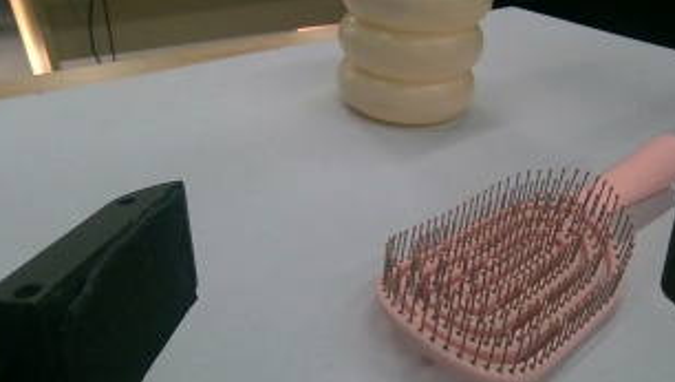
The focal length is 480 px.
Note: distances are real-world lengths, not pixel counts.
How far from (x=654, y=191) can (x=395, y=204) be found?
0.465 feet

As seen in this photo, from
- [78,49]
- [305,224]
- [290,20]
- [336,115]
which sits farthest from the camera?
[290,20]

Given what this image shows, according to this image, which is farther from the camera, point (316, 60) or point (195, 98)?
point (316, 60)

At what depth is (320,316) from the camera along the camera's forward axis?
195 mm

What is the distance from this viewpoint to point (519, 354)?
0.546 ft

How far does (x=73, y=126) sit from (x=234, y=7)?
1.408 meters

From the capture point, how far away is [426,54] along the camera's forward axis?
303 mm

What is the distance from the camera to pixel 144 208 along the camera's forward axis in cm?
8.0

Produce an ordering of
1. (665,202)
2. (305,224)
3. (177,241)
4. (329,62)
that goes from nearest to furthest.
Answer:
(177,241)
(305,224)
(665,202)
(329,62)

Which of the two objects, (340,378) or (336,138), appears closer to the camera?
(340,378)

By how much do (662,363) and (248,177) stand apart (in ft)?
0.719

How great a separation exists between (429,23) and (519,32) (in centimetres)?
32.1

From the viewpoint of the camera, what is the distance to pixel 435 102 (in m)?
0.323

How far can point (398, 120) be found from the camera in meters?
0.330

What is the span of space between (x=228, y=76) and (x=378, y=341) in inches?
11.49

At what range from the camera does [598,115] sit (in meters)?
0.368

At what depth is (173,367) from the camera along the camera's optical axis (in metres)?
0.174

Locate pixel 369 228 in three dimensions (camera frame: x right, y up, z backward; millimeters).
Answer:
(17, -19, -243)

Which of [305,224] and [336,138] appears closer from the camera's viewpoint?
[305,224]

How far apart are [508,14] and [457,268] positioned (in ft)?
1.751

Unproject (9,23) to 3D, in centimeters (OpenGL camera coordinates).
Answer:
(-182.6, 94.0, -282.2)

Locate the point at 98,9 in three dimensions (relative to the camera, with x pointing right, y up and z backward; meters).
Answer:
(-0.664, 0.506, -1.387)

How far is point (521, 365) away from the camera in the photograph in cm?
16.7
